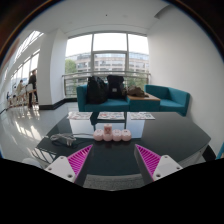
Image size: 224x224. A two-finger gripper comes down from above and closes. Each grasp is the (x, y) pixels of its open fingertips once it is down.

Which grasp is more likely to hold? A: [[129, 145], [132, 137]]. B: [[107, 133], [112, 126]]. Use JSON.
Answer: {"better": "B", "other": "slips"}

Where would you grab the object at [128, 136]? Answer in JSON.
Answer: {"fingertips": [[102, 128], [113, 129]]}

